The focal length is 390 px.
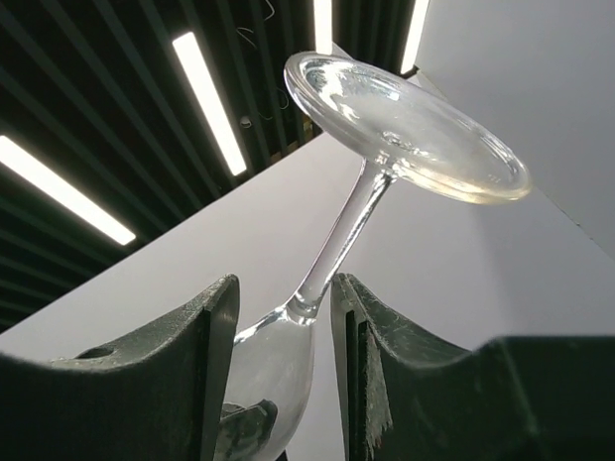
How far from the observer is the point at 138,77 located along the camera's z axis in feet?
5.569

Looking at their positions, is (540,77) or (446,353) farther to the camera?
(540,77)

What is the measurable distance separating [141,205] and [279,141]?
3.300 feet

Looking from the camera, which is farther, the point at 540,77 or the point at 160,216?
the point at 160,216

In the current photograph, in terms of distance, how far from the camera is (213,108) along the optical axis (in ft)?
6.854

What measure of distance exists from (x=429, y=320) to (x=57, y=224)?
7.157 feet

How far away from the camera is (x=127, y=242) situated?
2.653 m

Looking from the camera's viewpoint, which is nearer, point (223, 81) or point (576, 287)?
point (576, 287)

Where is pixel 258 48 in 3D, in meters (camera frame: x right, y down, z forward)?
(-0.242, -0.898, 1.925)

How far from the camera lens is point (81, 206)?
211.6 cm

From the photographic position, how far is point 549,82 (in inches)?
23.06

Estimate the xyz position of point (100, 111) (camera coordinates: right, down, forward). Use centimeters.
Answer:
(-91.9, -52.8, 172.4)

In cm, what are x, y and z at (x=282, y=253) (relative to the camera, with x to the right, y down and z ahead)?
(-4.6, 4.1, 70.9)

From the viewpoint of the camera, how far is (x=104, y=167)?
200.3 centimetres

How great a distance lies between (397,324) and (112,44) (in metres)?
1.783

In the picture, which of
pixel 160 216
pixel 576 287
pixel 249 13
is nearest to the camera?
pixel 576 287

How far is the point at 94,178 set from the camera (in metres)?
2.038

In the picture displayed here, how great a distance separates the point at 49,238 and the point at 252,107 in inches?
54.82

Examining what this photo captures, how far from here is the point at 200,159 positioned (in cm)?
241.9

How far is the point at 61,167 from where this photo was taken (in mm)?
1844

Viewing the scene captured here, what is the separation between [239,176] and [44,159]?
4.126 ft

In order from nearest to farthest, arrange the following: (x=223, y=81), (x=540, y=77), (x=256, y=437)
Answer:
(x=256, y=437) → (x=540, y=77) → (x=223, y=81)

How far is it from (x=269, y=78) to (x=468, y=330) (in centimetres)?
186.4
